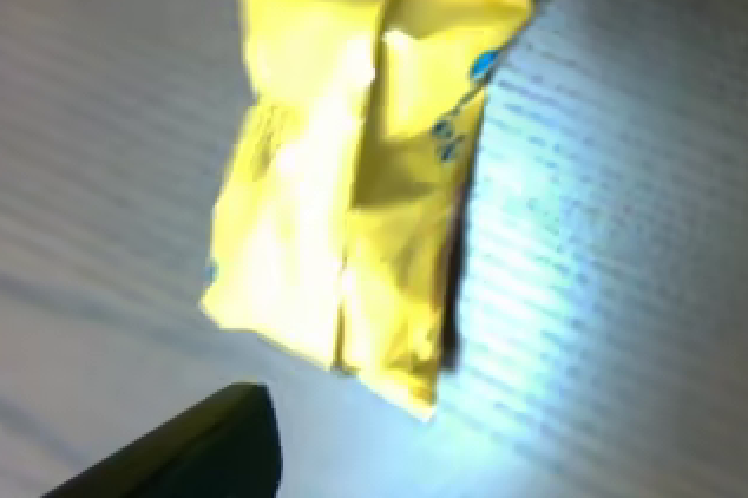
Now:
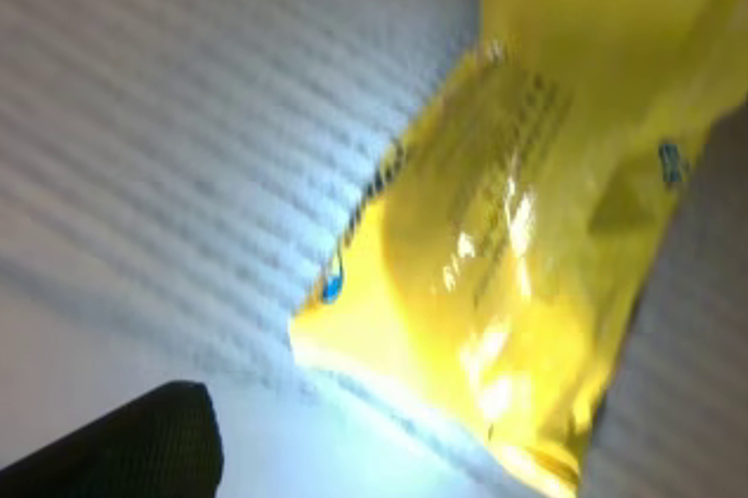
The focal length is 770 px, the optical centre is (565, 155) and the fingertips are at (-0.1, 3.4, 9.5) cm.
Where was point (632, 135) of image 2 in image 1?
[369, 130]
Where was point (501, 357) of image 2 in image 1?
[340, 312]
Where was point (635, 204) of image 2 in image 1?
[410, 178]
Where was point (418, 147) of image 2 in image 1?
[238, 156]
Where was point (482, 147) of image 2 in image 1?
[264, 154]
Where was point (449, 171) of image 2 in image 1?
[255, 174]
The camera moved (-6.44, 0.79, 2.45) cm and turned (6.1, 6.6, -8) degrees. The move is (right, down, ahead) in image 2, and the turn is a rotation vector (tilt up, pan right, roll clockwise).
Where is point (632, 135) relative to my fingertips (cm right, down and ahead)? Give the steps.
Same point in image 1: (369, 130)
Lens distortion: small
Corrected for the turn = (369, 130) rotated by (-6.1, -6.6, 8) degrees = (271, 178)
Shift in x = 271 - 632 = -361 px
Pixels from centre = 271 - 565 = -294 px
Depth = (focal length * move right - pixels from centre * move ahead) / shift = (770 * (-6.44) - (-294) * 2.45) / (-361) = (-4958.8 - (-720.3)) / (-361) = -4238.5 / (-361) = 11.7 cm
Right of the camera = (x - centre x) * depth / focal length = (632 - 565) * 11.7 / 770 = 1.0 cm
Down from the camera = (y - centre y) * depth / focal length = (135 - 155) * 11.7 / 770 = -0.3 cm
From the fingertips = (right, down, depth) - fingertips = (1.0, -0.3, 11.7) - (-0.1, 3.4, 9.5) = (1.1, -3.7, 2.2) cm
Between the fingers? no
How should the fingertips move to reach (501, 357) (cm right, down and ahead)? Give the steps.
Same point in image 1: (340, 312)
Lens distortion: small
Corrected for the turn = (340, 312) rotated by (-6.1, -6.6, 8) degrees = (205, 366)
Shift in x = 205 - 501 = -296 px
Pixels from centre = 205 - 565 = -360 px
Depth = (focal length * move right - pixels from centre * move ahead) / shift = (770 * (-6.44) - (-360) * 2.45) / (-296) = (-4958.8 - (-882)) / (-296) = -4076.8 / (-296) = 13.8 cm
Right of the camera = (x - centre x) * depth / focal length = (501 - 565) * 13.8 / 770 = -1.1 cm
Down from the camera = (y - centre y) * depth / focal length = (357 - 155) * 13.8 / 770 = 3.6 cm
From the fingertips = (right, down, depth) - fingertips = (-1.1, 3.6, 13.8) - (-0.1, 3.4, 9.5) = (-1.0, 0.2, 4.3) cm
Between the fingers? no
